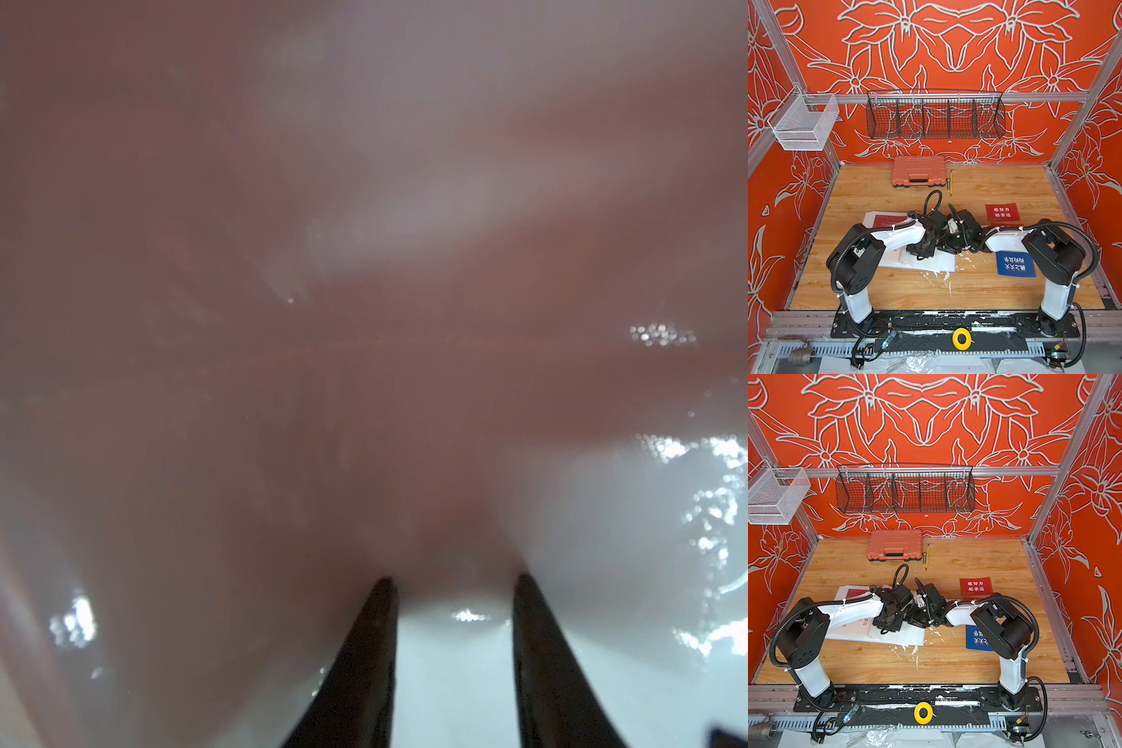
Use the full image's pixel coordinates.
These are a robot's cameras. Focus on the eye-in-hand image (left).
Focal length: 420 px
pixel (514, 604) observed depth: 9 cm
distance from pixel (613, 431) to pixel (320, 131): 7 cm
camera depth of pixel (664, 631): 8 cm
distance from camera to pixel (454, 548): 9 cm
pixel (433, 585) depth: 9 cm
distance camera to pixel (320, 131): 7 cm
lens-to-pixel (522, 125) distance: 6 cm
